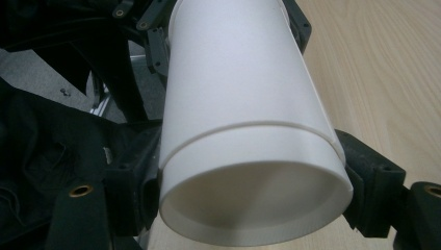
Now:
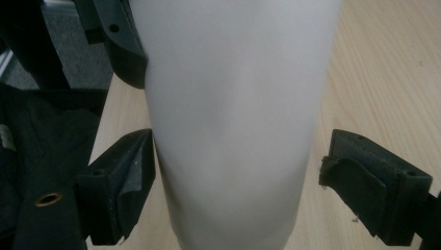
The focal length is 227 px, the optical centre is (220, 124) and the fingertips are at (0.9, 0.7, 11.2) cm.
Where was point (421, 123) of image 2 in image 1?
out of view
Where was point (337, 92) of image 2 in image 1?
[390, 94]
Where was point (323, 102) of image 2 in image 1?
[375, 106]
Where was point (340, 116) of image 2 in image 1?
[395, 118]
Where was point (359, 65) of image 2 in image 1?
[416, 66]
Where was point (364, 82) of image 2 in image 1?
[424, 82]
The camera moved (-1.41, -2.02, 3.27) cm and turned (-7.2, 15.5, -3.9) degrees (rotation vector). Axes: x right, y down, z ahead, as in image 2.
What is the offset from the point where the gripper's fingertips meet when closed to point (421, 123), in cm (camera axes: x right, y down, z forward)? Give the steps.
In image 1: out of view, so can't triangulate
Estimated depth ≈ 25.6 cm
Right of the camera ≈ 23.0 cm
Down from the camera ≈ -0.2 cm
Offset = (right, down, depth) − fingertips = (23.0, -0.2, 25.6) − (0.9, 0.7, 11.2) = (22.1, -0.9, 14.4) cm
Between the fingers? no
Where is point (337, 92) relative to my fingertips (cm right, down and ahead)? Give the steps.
In image 1: (390, 94)
Lens distortion: small
Corrected for the turn = (390, 94) rotated by (7.2, -15.5, 3.9) degrees = (313, 79)
Disparity in x = 313 − 337 = -24 px
Pixels from centre = 313 − 220 = 93 px
Depth = (focal length × move right − pixels from centre × move ahead) ÷ disparity = (227 × (-1.41) − 93 × 3.27) ÷ (-24) = (-320.07 − 304.11) ÷ (-24) = -624.18 ÷ (-24) = 26.0 cm
Right of the camera ≈ 13.6 cm
Down from the camera ≈ -3.8 cm
Offset = (right, down, depth) − fingertips = (13.6, -3.8, 26.0) − (0.9, 0.7, 11.2) = (12.7, -4.5, 14.8) cm
Between the fingers? no
